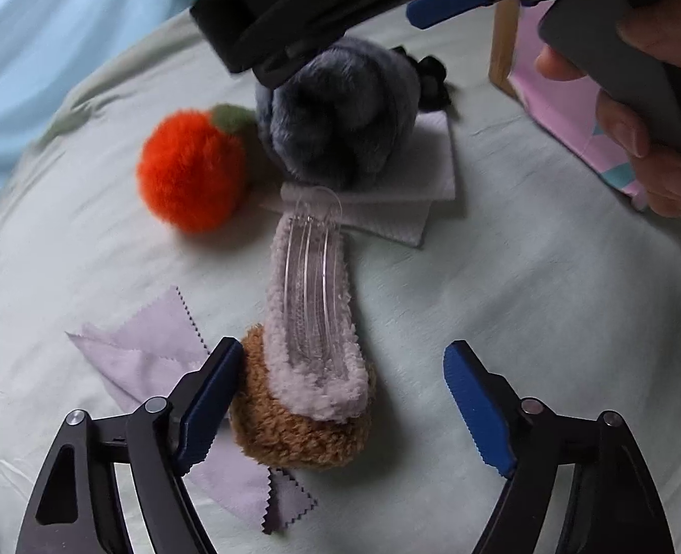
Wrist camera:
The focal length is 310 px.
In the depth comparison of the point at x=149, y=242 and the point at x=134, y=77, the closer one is the point at x=149, y=242.
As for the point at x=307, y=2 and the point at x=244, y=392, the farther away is the point at x=244, y=392.
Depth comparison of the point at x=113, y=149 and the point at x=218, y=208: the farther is the point at x=113, y=149.
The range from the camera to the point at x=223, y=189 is 15.2 cm.
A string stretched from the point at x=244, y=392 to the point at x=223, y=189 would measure 10.4 cm.
